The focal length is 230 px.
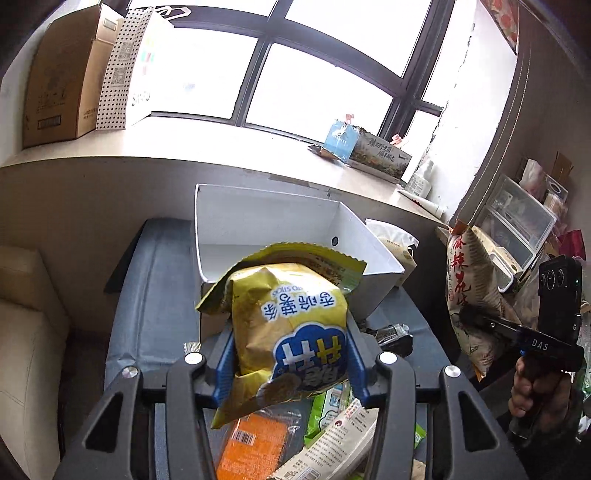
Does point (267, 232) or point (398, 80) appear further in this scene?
point (398, 80)

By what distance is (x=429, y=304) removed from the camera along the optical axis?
1120 mm

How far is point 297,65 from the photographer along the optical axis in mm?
708

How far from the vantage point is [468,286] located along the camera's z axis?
0.162 metres

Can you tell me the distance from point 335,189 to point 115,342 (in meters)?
0.509

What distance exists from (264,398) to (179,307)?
0.252m

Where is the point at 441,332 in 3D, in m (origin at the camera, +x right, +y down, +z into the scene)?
(0.917, 0.467, 1.114)

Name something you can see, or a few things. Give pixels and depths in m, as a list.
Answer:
- orange pack (254, 443): 0.171 m
- yellow chip bag (291, 325): 0.090 m
- open white box (266, 221): 0.414 m
- white bag (469, 295): 0.164 m

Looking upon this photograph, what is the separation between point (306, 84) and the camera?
0.782m

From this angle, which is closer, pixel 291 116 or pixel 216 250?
pixel 216 250

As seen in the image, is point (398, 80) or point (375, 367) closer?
point (375, 367)

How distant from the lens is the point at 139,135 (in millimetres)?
427

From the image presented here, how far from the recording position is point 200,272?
19.1 cm

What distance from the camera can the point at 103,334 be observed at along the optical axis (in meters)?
0.584

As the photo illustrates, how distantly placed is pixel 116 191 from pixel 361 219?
22.99 inches

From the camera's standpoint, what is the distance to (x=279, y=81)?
74.8 cm

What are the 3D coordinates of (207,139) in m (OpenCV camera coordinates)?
(-0.220, -0.305, 0.512)

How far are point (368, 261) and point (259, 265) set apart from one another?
0.307 metres
